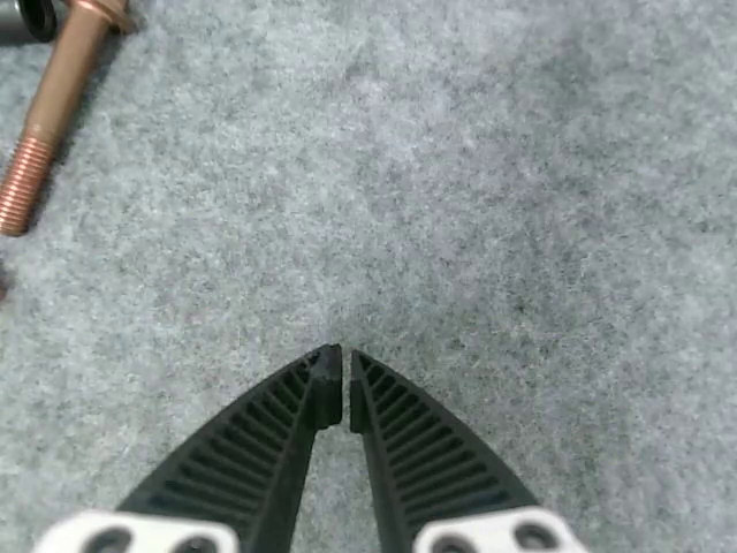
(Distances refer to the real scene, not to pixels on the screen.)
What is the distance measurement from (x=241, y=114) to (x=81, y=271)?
0.062 meters

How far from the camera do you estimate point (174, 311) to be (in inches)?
5.60

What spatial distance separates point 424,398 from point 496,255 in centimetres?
5.3

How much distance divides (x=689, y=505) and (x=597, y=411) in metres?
0.034

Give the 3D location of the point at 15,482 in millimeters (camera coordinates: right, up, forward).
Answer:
(-96, -54, 136)

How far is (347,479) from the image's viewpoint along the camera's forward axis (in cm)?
13.7

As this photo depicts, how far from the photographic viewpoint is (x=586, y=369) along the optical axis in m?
0.142

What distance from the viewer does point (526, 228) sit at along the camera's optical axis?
0.147 m

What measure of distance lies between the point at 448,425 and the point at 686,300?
0.087 m

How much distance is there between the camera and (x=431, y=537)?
0.072 meters

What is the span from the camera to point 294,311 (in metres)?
0.143

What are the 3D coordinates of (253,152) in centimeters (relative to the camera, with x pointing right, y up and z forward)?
(-3.6, 3.6, 14.8)

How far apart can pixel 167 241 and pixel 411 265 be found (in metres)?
0.068

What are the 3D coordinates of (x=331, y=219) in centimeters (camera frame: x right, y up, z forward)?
(-1.4, 1.6, 14.6)

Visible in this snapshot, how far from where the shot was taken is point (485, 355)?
142 mm

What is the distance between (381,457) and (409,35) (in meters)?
0.120

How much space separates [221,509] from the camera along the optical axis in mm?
80

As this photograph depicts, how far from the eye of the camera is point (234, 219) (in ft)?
0.479
